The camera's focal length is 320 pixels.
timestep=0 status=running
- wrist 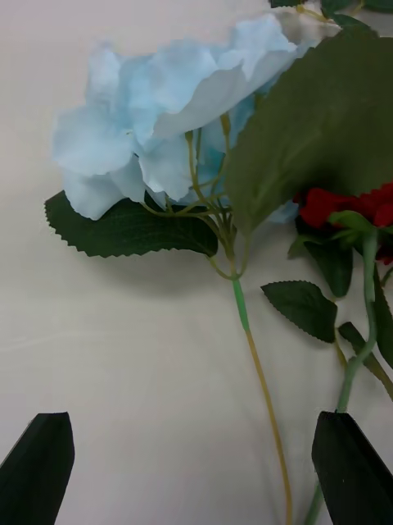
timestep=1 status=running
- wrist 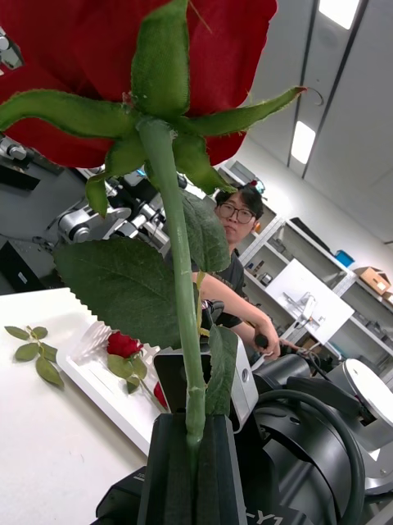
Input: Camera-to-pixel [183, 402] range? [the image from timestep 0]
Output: About 7.9 in
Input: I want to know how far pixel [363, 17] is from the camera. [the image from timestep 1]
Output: About 87.4 in
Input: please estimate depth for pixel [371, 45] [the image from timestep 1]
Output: About 92.7 in
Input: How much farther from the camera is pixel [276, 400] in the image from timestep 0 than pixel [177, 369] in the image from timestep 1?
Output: 2.2 in
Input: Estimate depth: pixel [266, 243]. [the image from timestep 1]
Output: About 218.8 in
